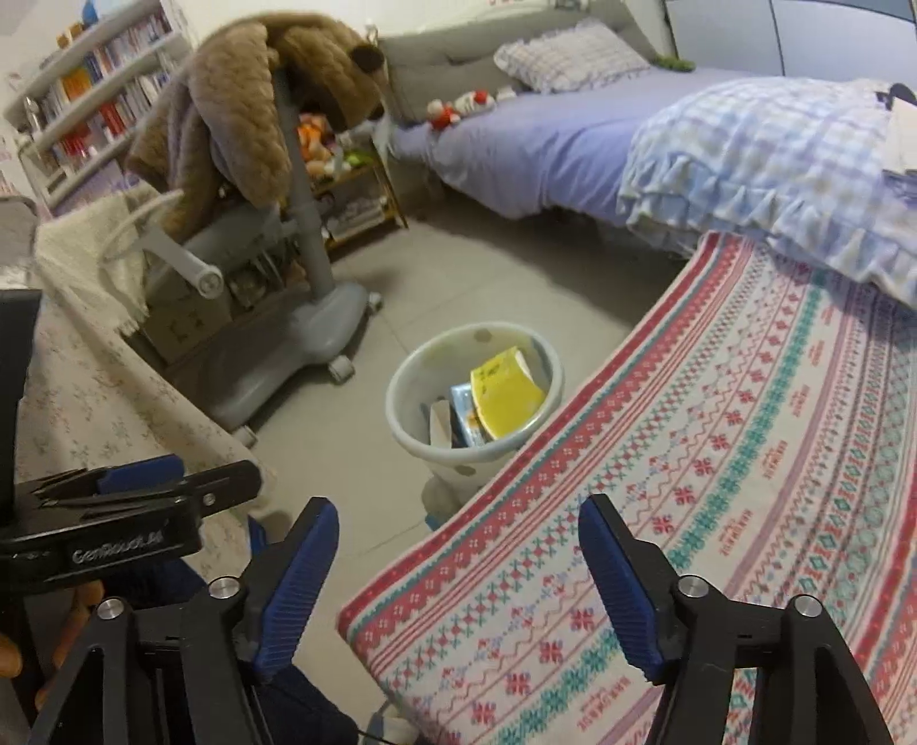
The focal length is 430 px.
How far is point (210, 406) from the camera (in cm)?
99.8
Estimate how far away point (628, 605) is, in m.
0.063
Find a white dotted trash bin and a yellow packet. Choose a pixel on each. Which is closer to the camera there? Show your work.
White dotted trash bin: at (413, 390), depth ~ 52.8 cm
Yellow packet: at (508, 393), depth ~ 46.7 cm
Depths: 46.7 < 52.8
Closer: yellow packet
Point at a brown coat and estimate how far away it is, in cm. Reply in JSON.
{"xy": [243, 114], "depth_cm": 63.0}
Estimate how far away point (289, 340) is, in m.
1.068
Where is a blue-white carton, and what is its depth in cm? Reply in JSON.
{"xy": [465, 410], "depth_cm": 49.8}
